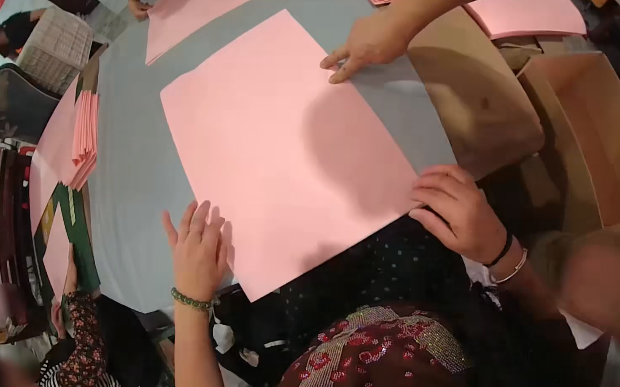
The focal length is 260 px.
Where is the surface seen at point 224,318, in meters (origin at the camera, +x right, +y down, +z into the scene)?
(-0.252, 0.350, 0.653)

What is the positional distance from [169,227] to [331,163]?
272 mm

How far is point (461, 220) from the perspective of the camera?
23.9cm

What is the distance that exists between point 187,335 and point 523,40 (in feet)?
2.988

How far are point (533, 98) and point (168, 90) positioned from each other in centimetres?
78.9

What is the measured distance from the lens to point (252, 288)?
41.1cm

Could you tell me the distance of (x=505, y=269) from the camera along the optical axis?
237 millimetres

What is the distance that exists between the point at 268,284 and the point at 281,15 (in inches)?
21.02

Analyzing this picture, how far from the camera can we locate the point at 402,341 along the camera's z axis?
23.1 centimetres

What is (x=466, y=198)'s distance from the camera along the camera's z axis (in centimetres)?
24.6

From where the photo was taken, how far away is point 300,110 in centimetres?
42.8

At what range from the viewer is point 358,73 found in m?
0.426

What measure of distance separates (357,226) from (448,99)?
0.266 meters

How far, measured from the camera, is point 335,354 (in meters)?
0.243

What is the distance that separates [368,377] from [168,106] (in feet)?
1.937

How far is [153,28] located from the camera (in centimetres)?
55.2

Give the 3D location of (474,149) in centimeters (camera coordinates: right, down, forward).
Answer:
(25.9, -7.5, 35.0)

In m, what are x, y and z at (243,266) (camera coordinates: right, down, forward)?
(-0.114, 0.121, 0.417)
